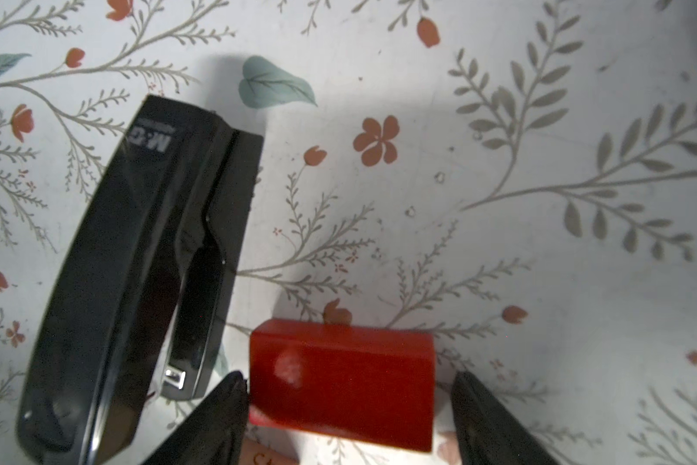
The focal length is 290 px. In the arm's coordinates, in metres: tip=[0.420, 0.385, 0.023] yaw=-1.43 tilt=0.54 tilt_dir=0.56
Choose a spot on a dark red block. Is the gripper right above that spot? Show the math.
Dark red block: pixel (340, 380)
Going straight down, the gripper lands at: (354, 387)
Gap right in the picture ≈ -0.002 m
Gap up in the picture ≈ 0.004 m
Picture right, in the arm's axes = (cos(yaw), sin(yaw)) = (cos(-1.43), sin(-1.43)) = (0.140, -0.990)
Picture up, in the arm's axes = (-sin(yaw), cos(yaw)) = (0.990, 0.140)
Move = gap right × picture right + gap up × picture up = -0.002 × (0.140, -0.990) + 0.004 × (0.990, 0.140) = (0.004, 0.003) m
Goal = tip + move = (0.420, 0.385) + (0.004, 0.003) = (0.424, 0.388) m
Length of the move = √(0.004² + 0.003²) = 0.005 m
Lined up (within 0.02 m)? 0.005 < 0.02, so yes
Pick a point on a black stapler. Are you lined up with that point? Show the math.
Black stapler: pixel (138, 281)
Going straight down, the gripper lands at: (354, 387)
Gap right in the picture ≈ -0.051 m
Gap up in the picture ≈ 0.034 m
Picture right, in the arm's axes = (cos(yaw), sin(yaw)) = (cos(-1.43), sin(-1.43)) = (0.140, -0.990)
Picture up, in the arm's axes = (-sin(yaw), cos(yaw)) = (0.990, 0.140)
Move = gap right × picture right + gap up × picture up = -0.051 × (0.140, -0.990) + 0.034 × (0.990, 0.140) = (0.027, 0.055) m
Goal = tip + move = (0.420, 0.385) + (0.027, 0.055) = (0.447, 0.440) m
Length of the move = √(0.027² + 0.055²) = 0.061 m
Lined up (within 0.02 m)? 0.061 ≥ 0.02, so no
